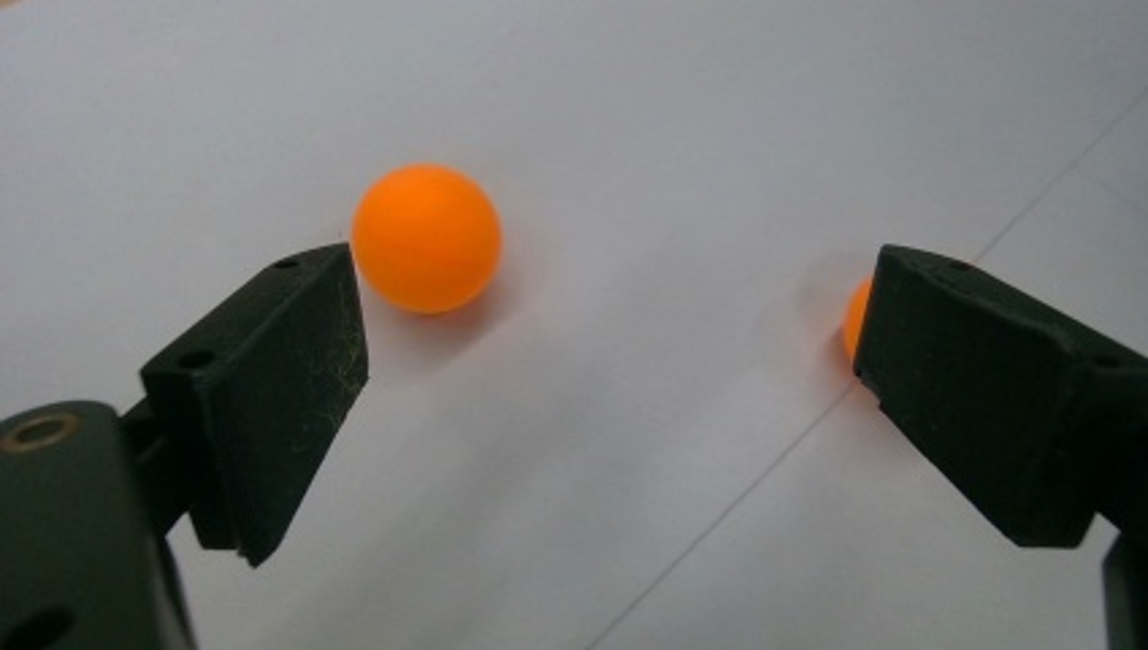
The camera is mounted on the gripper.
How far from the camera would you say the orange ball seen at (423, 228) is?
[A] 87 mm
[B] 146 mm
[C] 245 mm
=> [B]
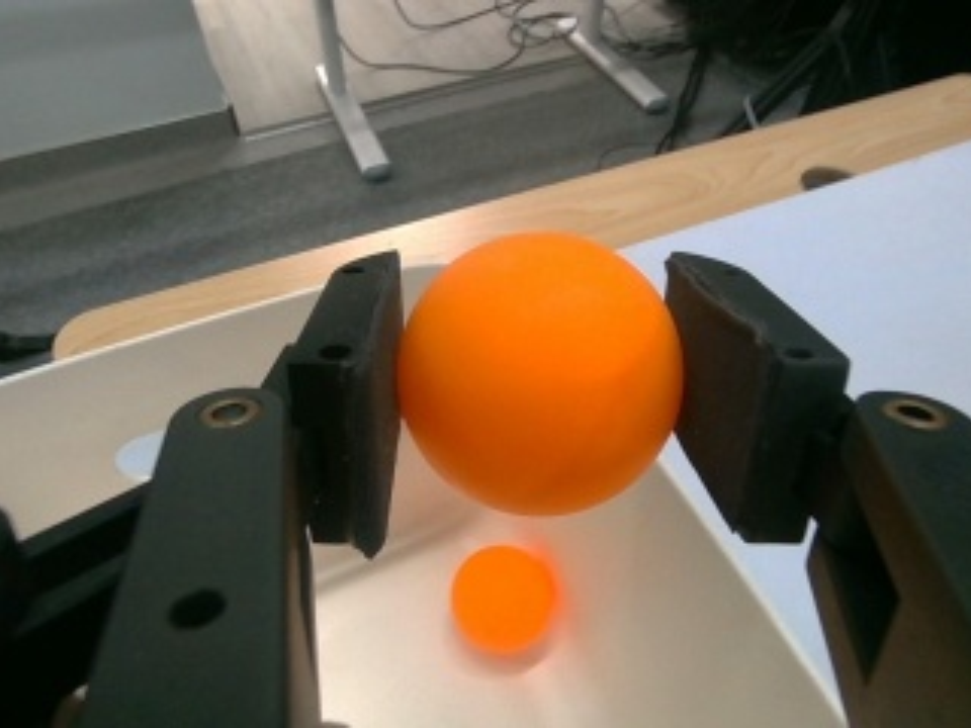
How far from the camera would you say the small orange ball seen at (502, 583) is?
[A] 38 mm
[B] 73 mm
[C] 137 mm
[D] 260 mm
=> [D]
